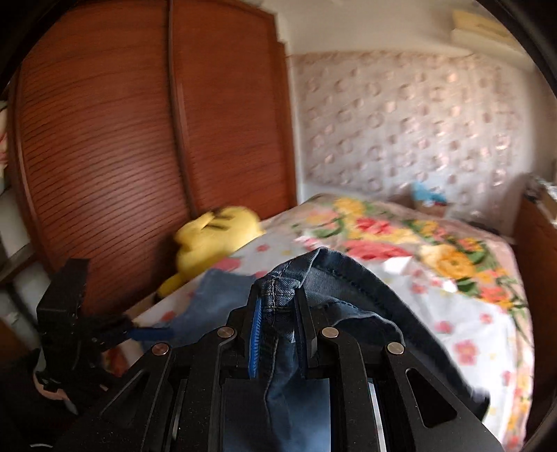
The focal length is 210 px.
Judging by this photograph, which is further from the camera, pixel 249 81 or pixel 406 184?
pixel 406 184

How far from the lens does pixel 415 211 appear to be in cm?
120.5

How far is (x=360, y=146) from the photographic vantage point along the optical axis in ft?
6.051

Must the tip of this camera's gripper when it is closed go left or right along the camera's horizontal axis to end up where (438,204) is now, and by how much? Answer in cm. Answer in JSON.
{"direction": "right", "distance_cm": 135.0}

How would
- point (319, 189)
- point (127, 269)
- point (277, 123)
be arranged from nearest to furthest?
point (127, 269), point (277, 123), point (319, 189)

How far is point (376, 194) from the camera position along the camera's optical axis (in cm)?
196.5

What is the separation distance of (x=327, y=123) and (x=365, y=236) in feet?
4.785

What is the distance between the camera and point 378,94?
1470mm

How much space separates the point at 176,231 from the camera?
0.903m

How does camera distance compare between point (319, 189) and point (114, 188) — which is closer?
point (114, 188)

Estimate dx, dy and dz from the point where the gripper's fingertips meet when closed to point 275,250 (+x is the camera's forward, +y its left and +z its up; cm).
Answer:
(39.1, 0.6, 0.9)

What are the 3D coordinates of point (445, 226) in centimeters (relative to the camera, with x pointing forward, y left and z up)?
(103.0, -102.1, 7.8)

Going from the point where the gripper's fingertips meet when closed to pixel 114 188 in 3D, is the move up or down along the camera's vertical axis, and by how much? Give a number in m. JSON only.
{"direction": "up", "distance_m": 0.224}

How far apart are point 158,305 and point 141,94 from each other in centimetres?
77.4

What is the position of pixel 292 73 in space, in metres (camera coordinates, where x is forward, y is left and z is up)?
(1.831, -0.170, 1.777)

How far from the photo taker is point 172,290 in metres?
0.713

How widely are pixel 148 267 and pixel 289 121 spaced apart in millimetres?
1192

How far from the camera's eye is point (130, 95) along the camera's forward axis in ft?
1.765

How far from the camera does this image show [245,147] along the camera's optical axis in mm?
1056

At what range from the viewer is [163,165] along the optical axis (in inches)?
30.11

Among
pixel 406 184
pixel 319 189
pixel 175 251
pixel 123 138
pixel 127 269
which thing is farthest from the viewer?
pixel 319 189

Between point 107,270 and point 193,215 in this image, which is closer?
point 107,270

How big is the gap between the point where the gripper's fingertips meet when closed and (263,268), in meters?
0.328

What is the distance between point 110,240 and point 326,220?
3.444 feet

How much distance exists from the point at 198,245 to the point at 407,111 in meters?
1.931

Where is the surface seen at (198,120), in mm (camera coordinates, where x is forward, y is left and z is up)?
(796, 338, 511)

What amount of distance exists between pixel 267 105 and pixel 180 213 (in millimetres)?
777
